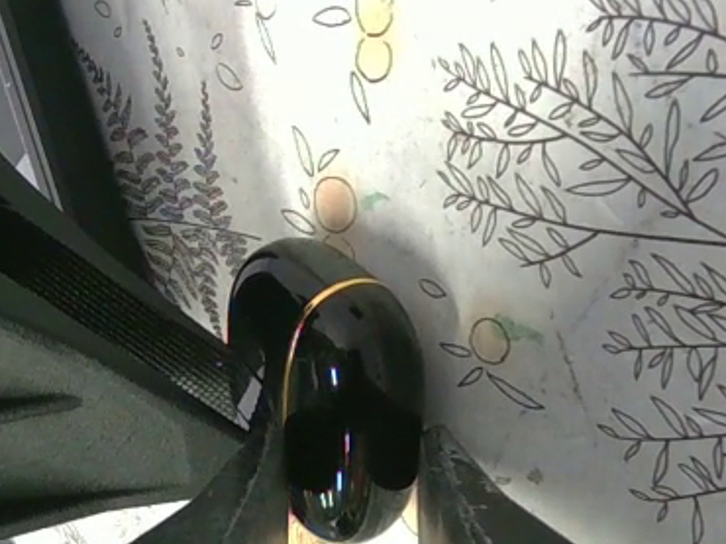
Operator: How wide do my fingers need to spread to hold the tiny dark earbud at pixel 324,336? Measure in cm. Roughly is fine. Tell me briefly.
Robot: I'd put it at 3 centimeters.
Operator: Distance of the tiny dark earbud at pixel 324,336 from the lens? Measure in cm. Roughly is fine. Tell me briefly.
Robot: Depth: 14 centimeters.
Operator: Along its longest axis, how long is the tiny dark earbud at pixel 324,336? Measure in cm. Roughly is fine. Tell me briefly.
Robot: About 5 centimeters, I think.
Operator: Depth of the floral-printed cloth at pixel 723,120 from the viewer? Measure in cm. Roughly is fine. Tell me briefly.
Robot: Roughly 10 centimeters from the viewpoint.
